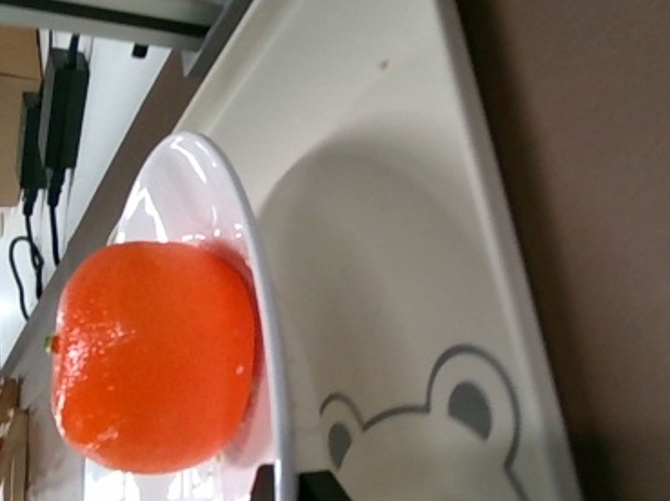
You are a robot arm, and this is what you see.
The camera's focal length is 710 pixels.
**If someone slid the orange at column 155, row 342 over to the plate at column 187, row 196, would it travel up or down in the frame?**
Up.

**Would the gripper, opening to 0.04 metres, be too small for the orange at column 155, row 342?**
Yes.

